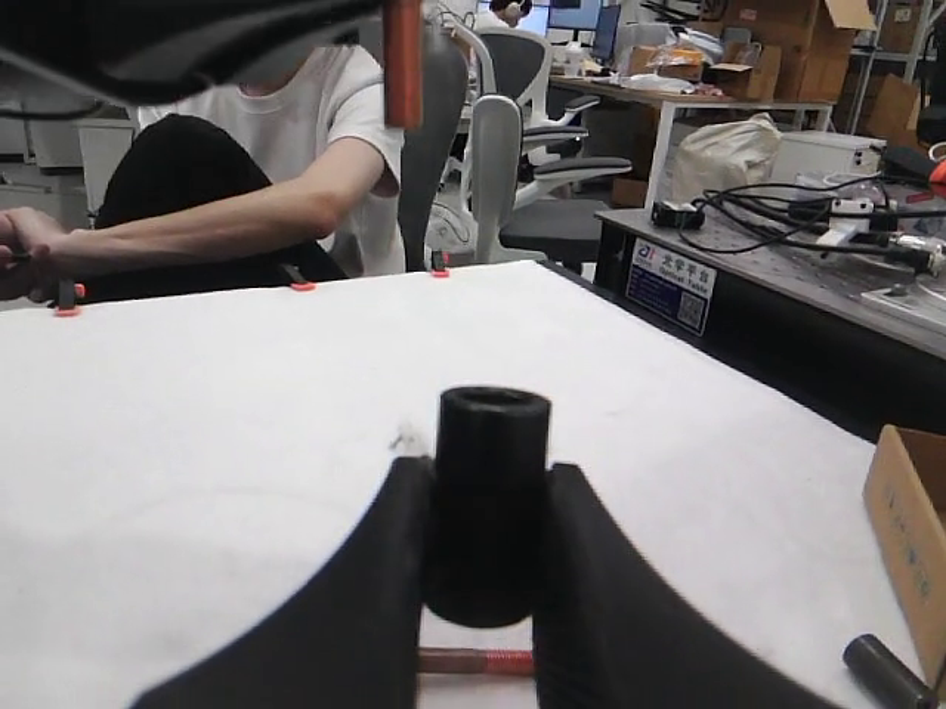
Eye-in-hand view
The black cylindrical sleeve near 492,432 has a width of 16 mm.
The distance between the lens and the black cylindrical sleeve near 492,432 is 105 mm.
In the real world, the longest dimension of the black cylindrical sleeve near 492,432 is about 35 mm.
